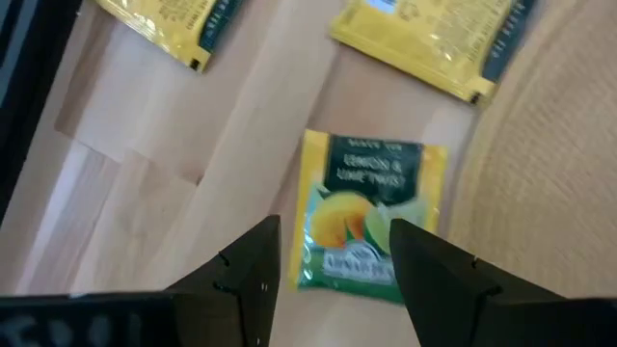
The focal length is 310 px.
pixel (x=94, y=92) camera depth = 16.3 cm
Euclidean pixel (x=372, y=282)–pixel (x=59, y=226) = 17.3 cm
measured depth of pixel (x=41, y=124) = 16.8 cm
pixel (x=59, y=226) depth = 17.2 cm
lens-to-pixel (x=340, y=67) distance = 14.3 cm
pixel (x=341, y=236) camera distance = 14.9 cm
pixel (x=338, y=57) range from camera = 14.2 cm
